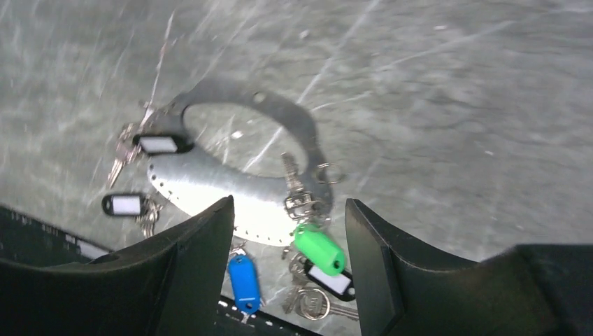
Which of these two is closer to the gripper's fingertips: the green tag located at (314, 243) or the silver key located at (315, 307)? The green tag
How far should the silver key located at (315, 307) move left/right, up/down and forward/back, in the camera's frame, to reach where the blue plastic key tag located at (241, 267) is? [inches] Left 2.4 in, up 1.2 in and forward 0.2 in
